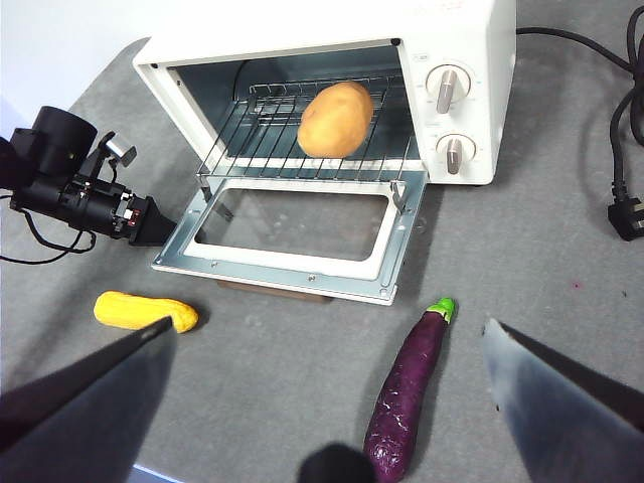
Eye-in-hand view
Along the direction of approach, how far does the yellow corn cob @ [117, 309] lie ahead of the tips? 33.4 cm
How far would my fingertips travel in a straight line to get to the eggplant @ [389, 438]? 24.7 cm
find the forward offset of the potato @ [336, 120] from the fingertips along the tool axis 33.7 cm
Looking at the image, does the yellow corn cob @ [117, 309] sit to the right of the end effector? no
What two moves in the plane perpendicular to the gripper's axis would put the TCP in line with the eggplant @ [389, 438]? right by 4.5 cm, down by 19.1 cm
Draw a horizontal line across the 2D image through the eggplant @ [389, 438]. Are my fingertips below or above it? above
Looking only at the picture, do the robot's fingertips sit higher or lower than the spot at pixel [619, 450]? higher
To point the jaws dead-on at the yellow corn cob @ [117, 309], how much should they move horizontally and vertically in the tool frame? left by 23.8 cm, down by 18.5 cm
